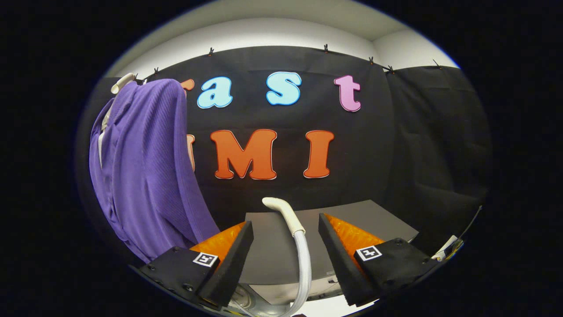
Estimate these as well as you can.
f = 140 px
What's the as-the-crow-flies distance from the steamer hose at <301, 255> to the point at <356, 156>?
Close to 0.823 m.
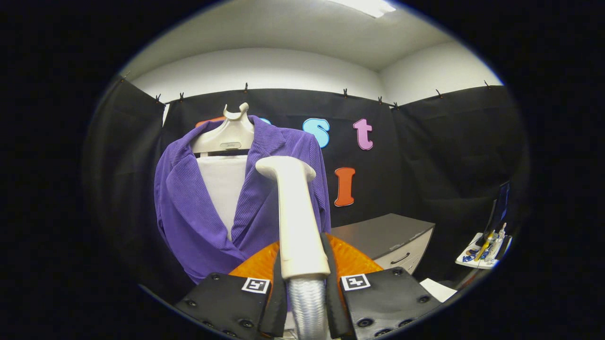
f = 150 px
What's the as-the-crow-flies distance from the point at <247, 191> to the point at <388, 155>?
Close to 1.334 m.
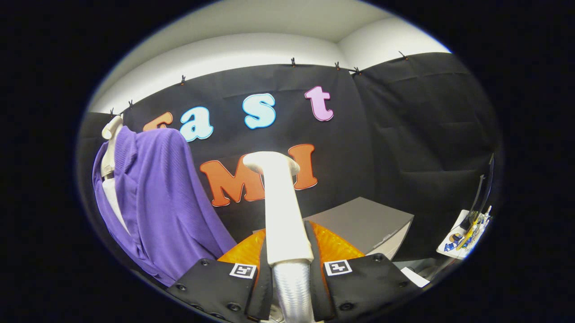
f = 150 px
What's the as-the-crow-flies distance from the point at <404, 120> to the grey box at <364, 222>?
Close to 0.922 m.
